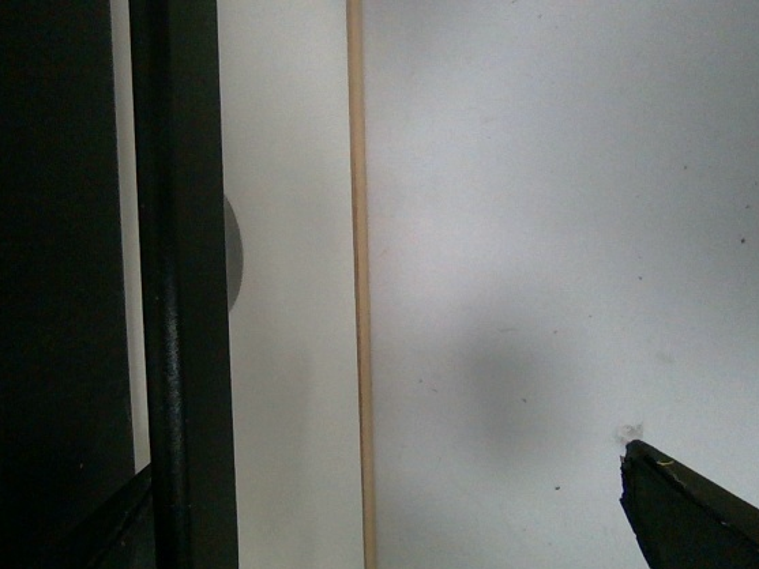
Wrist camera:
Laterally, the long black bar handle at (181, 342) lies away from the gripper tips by 32 mm to the left.
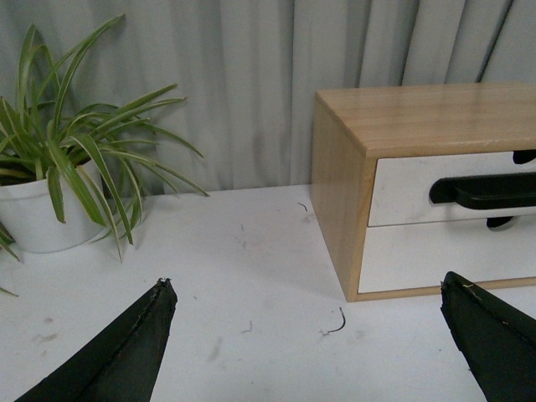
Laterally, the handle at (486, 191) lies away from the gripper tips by 207 mm to the right.
